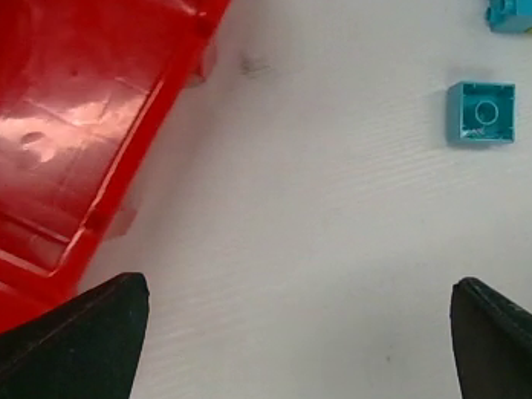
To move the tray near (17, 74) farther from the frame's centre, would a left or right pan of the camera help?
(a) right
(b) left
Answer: (a)
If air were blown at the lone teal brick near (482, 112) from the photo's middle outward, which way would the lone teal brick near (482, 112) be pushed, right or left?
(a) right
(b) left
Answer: (a)
